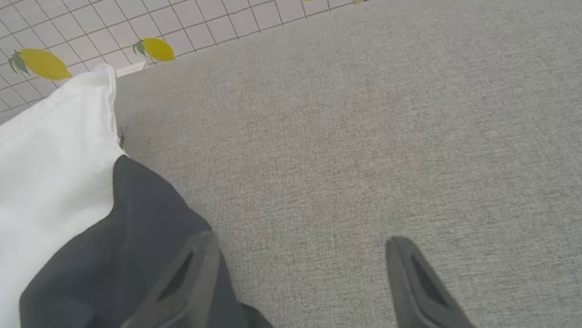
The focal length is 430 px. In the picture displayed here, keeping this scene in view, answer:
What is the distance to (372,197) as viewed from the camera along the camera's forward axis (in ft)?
0.70

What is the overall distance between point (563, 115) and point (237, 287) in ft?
0.60

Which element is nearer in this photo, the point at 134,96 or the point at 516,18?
the point at 516,18

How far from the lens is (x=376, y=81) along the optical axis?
10.90 inches

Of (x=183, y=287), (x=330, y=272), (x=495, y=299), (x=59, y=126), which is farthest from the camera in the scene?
(x=59, y=126)

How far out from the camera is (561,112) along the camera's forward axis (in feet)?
0.72

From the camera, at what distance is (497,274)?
0.17 meters

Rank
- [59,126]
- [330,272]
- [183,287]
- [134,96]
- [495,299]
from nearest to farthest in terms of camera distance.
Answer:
1. [183,287]
2. [495,299]
3. [330,272]
4. [59,126]
5. [134,96]

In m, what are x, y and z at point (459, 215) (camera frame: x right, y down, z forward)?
(0.077, 0.023, 0.193)

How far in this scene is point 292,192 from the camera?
0.755ft

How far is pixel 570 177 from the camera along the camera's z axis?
192mm

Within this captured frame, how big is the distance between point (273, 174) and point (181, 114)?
4.38 inches

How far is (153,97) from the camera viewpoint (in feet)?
1.17

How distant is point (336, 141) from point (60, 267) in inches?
6.37

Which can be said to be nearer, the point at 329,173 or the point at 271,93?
the point at 329,173

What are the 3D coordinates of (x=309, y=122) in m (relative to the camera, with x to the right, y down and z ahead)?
(0.012, -0.025, 0.266)

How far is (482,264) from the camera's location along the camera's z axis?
17.4 cm

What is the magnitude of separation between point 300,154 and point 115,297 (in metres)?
0.12

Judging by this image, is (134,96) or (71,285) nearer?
(71,285)

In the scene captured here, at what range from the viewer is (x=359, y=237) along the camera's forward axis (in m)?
0.20

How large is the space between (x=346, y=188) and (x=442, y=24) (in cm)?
15.7

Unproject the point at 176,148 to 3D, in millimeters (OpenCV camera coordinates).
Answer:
(-76, -10, 287)

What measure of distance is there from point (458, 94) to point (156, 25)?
0.76m
